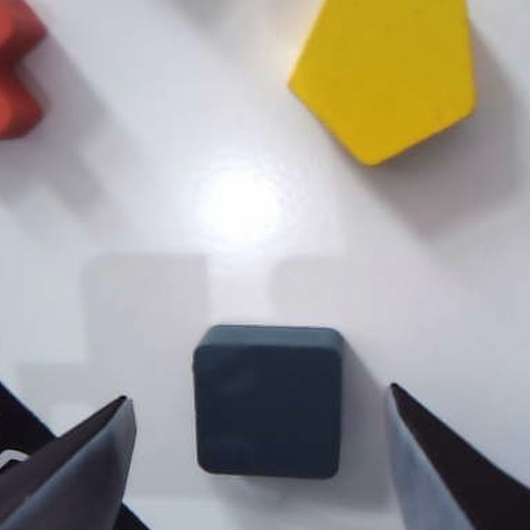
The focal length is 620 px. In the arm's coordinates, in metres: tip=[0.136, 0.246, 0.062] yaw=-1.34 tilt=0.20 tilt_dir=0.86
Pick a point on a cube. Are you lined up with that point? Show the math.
Cube: pixel (267, 397)
Where the gripper would land: (257, 408)
Error right in the image ~ 0.002 m
Error up in the image ~ 0.003 m
Image right, in the arm's axes = (cos(yaw), sin(yaw)) = (cos(-1.34), sin(-1.34)) = (0.229, -0.973)
Image up, in the arm's axes = (-sin(yaw), cos(yaw)) = (0.973, 0.229)
Move = error right * image right + error up * image up = 0.002 * (0.229, -0.973) + 0.003 * (0.973, 0.229) = (0.003, -0.001) m
Target = tip + move = (0.136, 0.246) + (0.003, -0.001) = (0.139, 0.245) m
Distance to move = sqrt(0.003**2 + (-0.001)**2) = 0.003 m
Lined up (within 0.02 m)? 0.003 < 0.02, so yes
